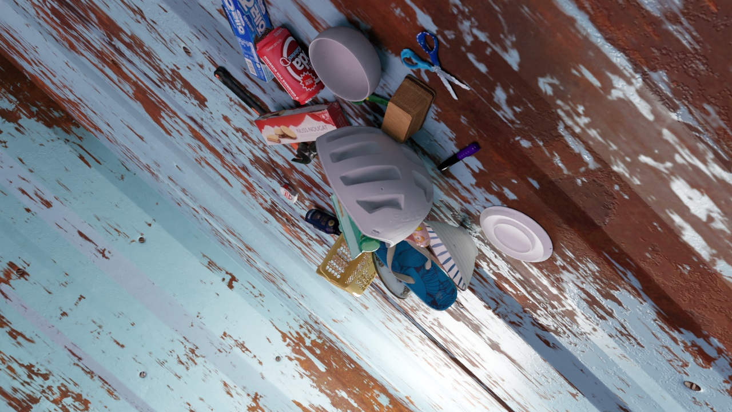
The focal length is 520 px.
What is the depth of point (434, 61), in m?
0.816
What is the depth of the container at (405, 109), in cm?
92.4
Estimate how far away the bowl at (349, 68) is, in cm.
91.1
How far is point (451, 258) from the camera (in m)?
1.103
